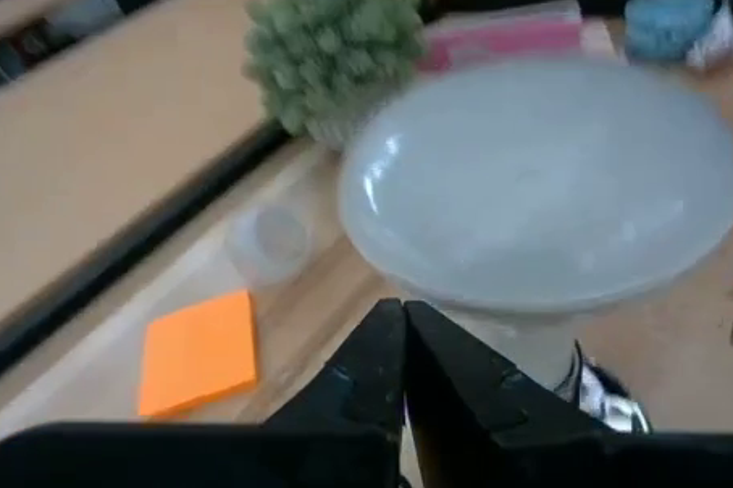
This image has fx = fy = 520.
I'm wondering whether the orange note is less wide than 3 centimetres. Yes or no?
No.

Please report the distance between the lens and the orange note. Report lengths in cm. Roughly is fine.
33 centimetres.

